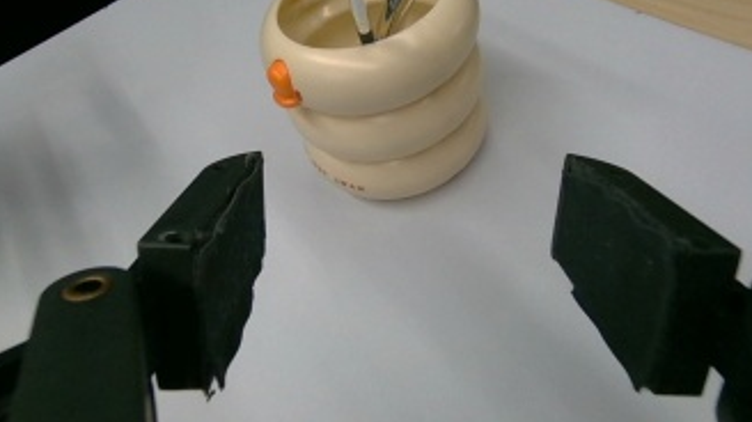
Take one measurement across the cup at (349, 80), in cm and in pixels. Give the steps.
Actual span ≈ 9.7 cm
Opposite edges: (271, 87), (481, 70)
Apparent span = sqrt((481 - 271)^2 + (87 - 70)^2) = 211 px
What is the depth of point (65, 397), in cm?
4.9
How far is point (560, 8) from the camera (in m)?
0.335
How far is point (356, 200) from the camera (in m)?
0.274
